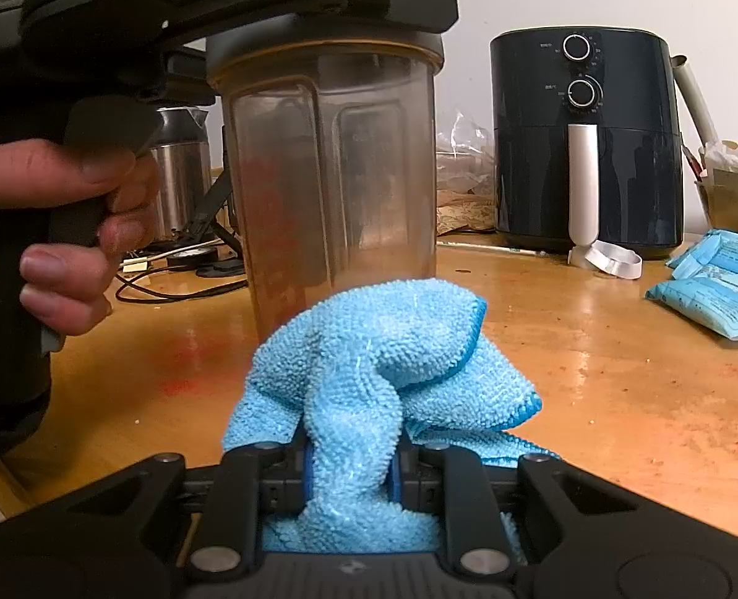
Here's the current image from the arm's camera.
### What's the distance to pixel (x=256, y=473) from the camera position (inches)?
3.2 inches

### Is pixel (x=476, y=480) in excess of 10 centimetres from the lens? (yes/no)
No

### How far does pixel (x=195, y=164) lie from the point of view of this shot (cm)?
75.5 centimetres

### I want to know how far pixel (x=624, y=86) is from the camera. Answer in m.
0.435 metres

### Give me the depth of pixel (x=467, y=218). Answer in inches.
30.1 inches

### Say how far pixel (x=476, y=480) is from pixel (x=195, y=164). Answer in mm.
799 millimetres

